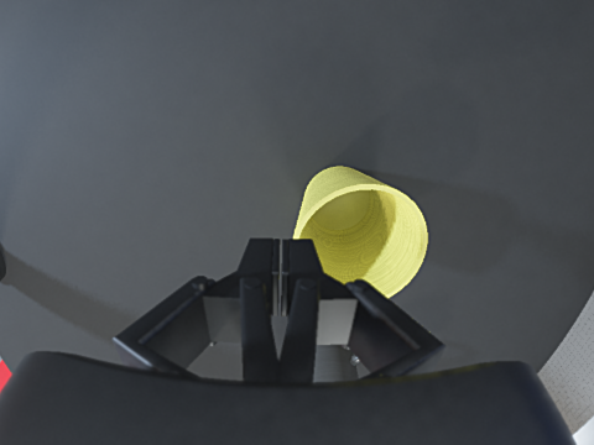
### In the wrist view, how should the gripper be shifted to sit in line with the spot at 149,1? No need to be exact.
left 11 centimeters / up 15 centimeters

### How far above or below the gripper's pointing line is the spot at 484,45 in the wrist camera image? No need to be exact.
up 12 centimeters

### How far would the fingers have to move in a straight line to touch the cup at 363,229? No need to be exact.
around 15 centimeters

